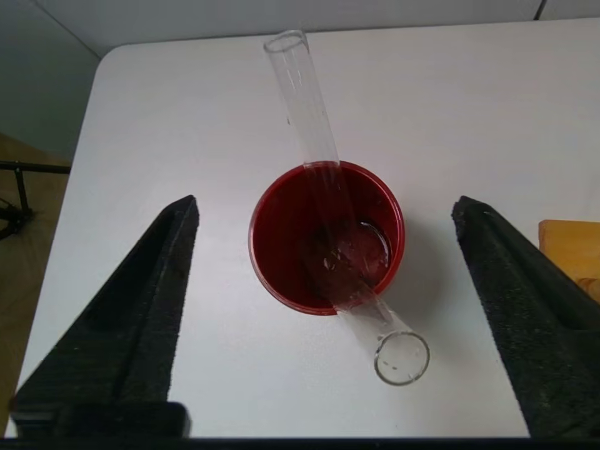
**Estimate the distance between the camera and point (248, 374). [inches] Answer in JSON.**
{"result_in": 12}

**Camera distance of the red cup at (272, 250)? [inches] Answer in JSON.**
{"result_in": 10}

**depth from camera for point (505, 43)
[inches] Answer in JSON.**
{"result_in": 12}

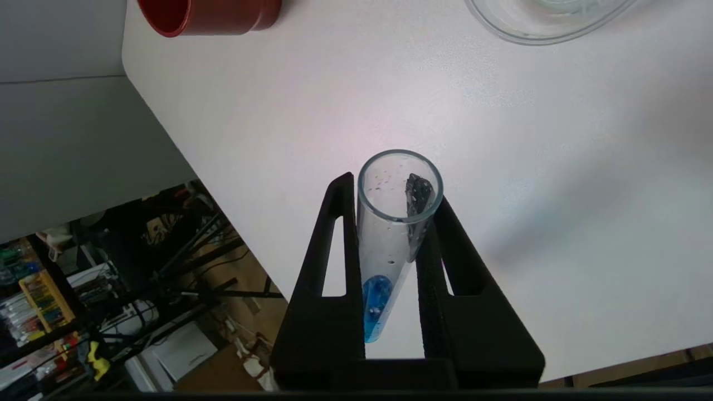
**Estimate the distance between the camera and point (287, 296). [inches] Answer in JSON.**
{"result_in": 18}

**Camera distance of point (60, 41)? [inches] Answer in JSON.**
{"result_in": 18}

**depth from camera for point (169, 288)
[inches] Answer in JSON.**
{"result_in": 51}

